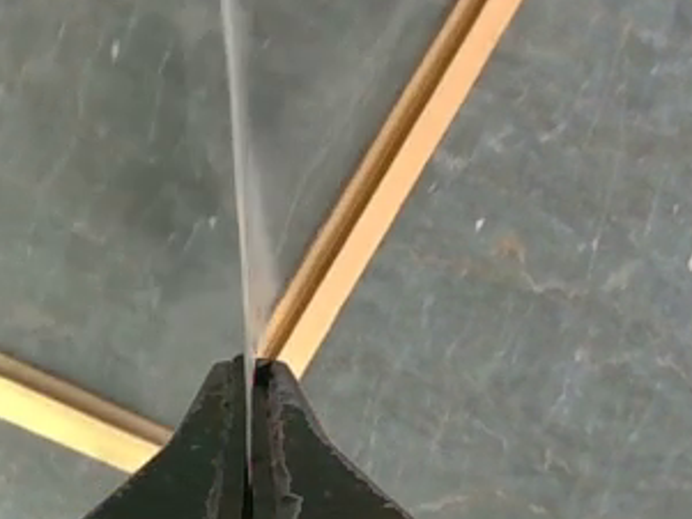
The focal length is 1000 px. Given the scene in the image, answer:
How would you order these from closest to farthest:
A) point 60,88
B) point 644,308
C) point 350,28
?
point 60,88 < point 350,28 < point 644,308

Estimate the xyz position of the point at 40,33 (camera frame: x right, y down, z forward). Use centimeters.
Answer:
(-11.3, -8.3, 35.8)

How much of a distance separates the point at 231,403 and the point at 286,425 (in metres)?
0.011

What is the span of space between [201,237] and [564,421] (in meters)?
0.233

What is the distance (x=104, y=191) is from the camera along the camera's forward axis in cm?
38.4

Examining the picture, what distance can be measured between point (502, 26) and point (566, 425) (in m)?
0.217

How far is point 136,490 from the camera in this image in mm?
92

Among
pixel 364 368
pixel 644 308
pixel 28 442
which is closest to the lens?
pixel 28 442

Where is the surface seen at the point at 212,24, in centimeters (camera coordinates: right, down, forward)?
(-5.3, -9.3, 39.0)

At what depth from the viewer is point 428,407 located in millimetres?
486

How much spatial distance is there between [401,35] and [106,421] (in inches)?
8.08

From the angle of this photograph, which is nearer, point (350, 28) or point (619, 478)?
point (350, 28)

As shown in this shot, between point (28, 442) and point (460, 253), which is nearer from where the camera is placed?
point (28, 442)

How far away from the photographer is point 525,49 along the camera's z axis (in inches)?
18.25

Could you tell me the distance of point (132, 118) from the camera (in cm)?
38.3

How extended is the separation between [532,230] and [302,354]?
139mm

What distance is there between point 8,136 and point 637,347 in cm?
34.8

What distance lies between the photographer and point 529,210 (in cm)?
48.7

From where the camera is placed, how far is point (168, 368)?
41.4cm

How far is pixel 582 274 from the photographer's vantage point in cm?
51.3

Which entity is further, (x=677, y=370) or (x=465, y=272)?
(x=677, y=370)

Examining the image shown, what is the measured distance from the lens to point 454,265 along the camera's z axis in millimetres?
473

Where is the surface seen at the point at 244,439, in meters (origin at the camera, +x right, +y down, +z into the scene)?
(-0.011, 0.020, 0.108)
